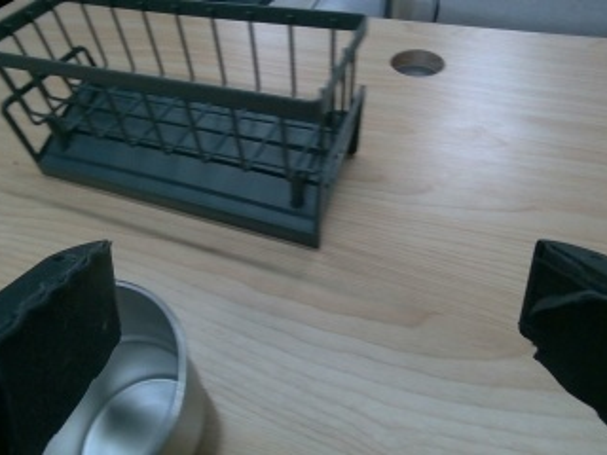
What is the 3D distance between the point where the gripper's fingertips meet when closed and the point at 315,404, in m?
0.118

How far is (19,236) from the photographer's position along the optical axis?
0.275 meters

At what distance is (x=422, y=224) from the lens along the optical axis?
0.268 metres

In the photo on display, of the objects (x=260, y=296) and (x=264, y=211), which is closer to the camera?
(x=260, y=296)

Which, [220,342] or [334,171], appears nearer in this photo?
[220,342]

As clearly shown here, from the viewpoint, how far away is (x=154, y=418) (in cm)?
18.8

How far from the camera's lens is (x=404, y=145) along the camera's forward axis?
318mm

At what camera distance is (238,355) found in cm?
21.6

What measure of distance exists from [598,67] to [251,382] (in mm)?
397

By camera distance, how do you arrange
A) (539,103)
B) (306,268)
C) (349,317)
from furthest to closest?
(539,103) > (306,268) > (349,317)

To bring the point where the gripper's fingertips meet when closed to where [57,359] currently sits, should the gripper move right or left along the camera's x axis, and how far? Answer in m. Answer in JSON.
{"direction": "left", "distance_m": 0.043}

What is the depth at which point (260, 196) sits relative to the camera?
10.37 inches

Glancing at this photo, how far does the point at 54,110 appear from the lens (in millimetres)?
285

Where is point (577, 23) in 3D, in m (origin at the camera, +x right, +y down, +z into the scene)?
(1.138, -0.849, 1.760)

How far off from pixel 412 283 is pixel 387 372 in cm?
5.6

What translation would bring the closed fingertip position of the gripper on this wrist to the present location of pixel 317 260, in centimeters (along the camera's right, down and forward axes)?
(0.5, 1.4, 14.0)

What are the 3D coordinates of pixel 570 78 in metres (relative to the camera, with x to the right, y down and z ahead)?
(0.230, -0.129, 0.365)

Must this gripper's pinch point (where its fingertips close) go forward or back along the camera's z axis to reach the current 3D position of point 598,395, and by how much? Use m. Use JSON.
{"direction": "back", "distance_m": 0.041}

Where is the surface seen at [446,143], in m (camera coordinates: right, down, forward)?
(0.108, -0.064, 0.318)

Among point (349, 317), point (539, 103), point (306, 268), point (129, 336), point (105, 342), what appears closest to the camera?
point (105, 342)

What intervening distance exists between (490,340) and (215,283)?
0.154m

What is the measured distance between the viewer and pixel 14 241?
272 millimetres

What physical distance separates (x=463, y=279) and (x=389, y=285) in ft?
0.140

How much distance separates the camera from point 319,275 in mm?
246

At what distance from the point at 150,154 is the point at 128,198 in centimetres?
3.6

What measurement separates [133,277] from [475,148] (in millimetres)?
257

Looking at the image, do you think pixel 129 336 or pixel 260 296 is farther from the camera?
pixel 260 296
